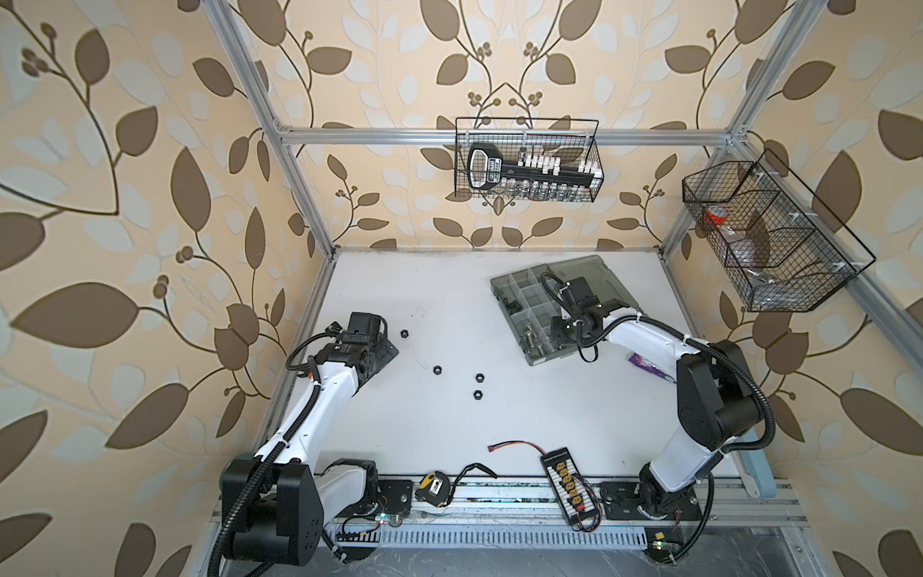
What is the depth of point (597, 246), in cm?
125.8
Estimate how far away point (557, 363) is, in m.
0.95
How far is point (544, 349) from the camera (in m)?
0.97
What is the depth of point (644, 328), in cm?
58.8
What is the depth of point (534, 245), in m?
1.25
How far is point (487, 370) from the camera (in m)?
0.94
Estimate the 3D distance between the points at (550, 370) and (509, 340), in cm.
13.8
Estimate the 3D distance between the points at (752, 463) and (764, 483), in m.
0.04
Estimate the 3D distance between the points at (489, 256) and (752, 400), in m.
0.85
